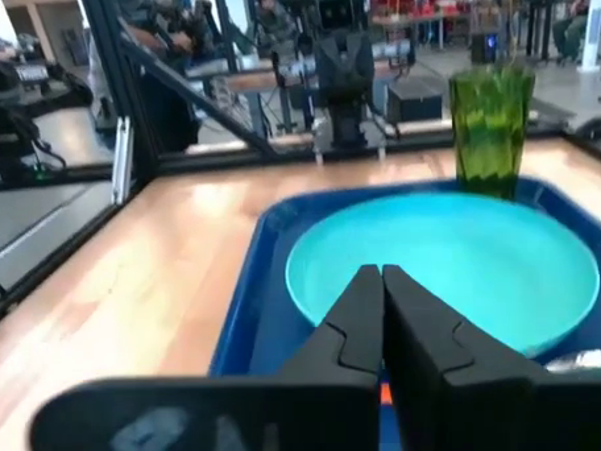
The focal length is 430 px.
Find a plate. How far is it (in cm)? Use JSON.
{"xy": [488, 253], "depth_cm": 39.4}
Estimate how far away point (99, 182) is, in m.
0.78
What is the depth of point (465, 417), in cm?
5.9
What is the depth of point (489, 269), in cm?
37.1
